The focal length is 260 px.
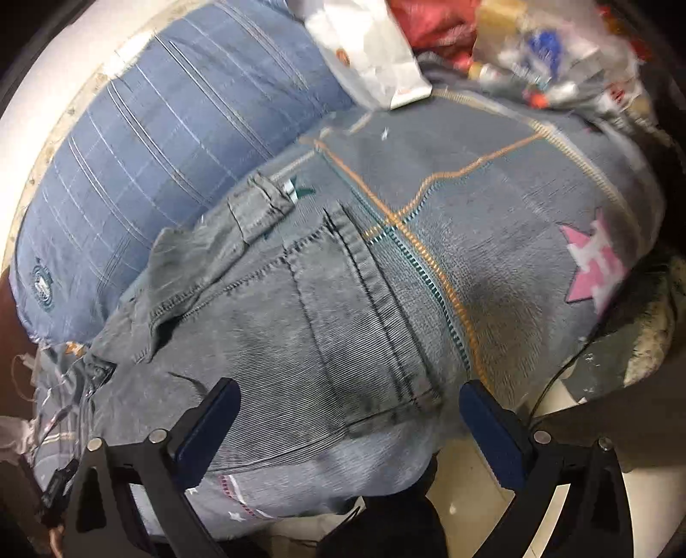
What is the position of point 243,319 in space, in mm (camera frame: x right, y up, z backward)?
(-85, -16, -210)

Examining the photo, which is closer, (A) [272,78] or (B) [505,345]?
(B) [505,345]

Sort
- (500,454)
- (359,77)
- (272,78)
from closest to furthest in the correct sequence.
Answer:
1. (500,454)
2. (359,77)
3. (272,78)

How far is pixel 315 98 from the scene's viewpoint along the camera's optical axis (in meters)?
0.396

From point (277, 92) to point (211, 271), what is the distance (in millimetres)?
377

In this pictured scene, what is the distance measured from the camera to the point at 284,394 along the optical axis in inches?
6.44

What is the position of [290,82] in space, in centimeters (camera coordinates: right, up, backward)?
(-10.3, 40.9, -36.4)

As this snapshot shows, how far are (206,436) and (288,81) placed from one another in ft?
1.783

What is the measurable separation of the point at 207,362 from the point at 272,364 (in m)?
0.072

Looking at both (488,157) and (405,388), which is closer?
(405,388)

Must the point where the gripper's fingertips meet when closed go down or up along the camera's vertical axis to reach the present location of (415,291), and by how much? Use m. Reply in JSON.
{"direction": "up", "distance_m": 0.042}

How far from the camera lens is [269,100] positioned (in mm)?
377

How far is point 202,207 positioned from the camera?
1.455 ft

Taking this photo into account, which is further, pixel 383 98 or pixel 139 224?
pixel 139 224

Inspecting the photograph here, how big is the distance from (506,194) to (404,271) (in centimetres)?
10.6

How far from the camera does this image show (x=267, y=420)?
15.8 centimetres

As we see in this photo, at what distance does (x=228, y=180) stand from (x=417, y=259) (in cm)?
43.8

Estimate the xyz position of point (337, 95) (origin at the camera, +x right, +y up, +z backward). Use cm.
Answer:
(-1.5, 39.3, -39.8)

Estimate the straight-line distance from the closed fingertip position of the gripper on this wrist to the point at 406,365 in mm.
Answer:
37

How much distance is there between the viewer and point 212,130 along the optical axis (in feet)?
1.242

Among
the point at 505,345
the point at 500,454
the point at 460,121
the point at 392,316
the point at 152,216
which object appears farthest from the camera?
the point at 152,216

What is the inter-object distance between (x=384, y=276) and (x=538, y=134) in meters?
0.230

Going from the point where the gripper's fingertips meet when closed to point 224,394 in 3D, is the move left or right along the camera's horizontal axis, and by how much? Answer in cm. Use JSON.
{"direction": "left", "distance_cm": 4.6}

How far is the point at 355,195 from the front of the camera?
0.225 meters

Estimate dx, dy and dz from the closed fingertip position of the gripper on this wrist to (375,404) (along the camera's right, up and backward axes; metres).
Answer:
(0.016, -0.023, -0.012)

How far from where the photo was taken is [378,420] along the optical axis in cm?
13.8

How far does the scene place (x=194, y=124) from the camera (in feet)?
1.177
